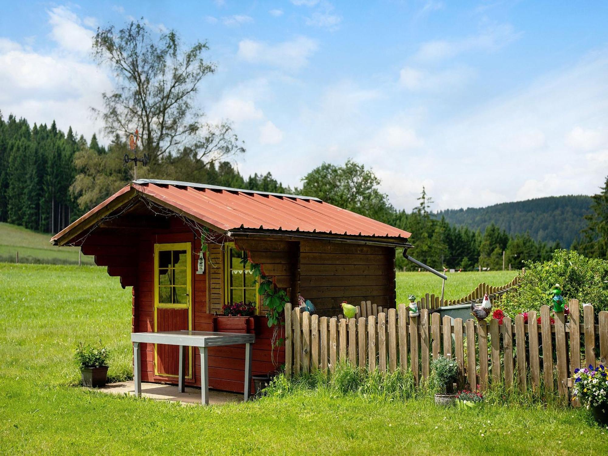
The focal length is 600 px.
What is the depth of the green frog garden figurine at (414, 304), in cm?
779.3
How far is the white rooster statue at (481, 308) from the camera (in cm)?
728.1
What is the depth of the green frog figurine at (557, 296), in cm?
677.3
